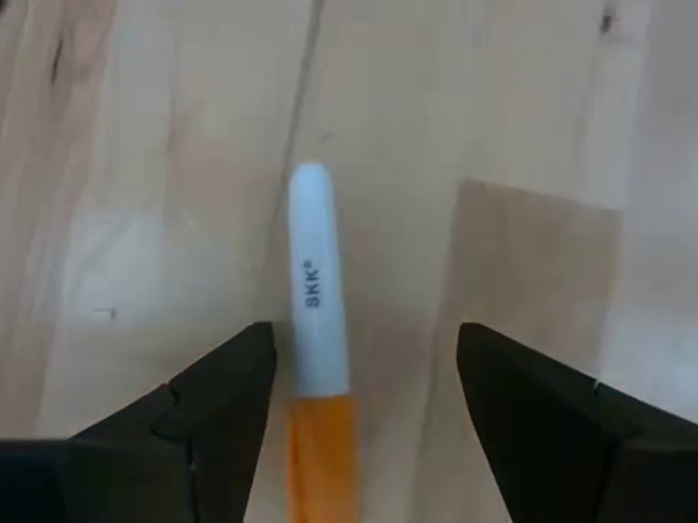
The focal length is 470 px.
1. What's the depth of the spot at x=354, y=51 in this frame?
Roughly 0.115 metres
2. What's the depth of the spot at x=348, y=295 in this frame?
Roughly 0.113 metres
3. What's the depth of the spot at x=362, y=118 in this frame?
Roughly 0.115 metres
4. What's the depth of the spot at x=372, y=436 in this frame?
Roughly 0.114 metres
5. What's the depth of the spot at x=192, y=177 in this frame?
Roughly 0.107 metres
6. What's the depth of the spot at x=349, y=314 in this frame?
Roughly 0.113 metres
